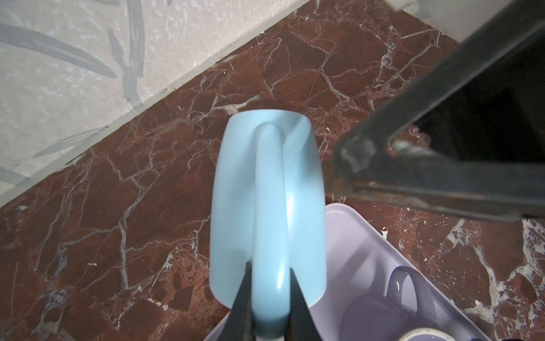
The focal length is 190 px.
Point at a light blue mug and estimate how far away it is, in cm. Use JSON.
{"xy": [267, 229], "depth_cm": 7.0}
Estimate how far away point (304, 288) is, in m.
0.11
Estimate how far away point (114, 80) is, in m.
0.31
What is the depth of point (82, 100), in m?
0.30
